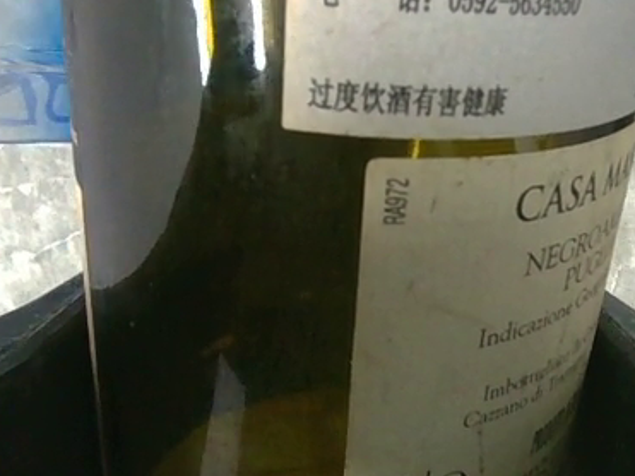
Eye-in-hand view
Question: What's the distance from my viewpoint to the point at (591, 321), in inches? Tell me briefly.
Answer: Seen from the camera, the point at (591, 321) lies at a depth of 3.9in.

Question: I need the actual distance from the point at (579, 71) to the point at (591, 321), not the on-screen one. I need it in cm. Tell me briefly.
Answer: The actual distance between the point at (579, 71) and the point at (591, 321) is close to 3.9cm.

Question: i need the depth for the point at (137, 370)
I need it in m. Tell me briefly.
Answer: In this image, the depth of the point at (137, 370) is roughly 0.090m.

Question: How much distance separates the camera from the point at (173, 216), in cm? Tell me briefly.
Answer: Looking through the camera, the point at (173, 216) is about 7.8cm away.

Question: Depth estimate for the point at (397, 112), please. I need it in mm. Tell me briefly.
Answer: The depth of the point at (397, 112) is 69mm.

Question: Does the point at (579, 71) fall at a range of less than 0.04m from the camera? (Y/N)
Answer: N.

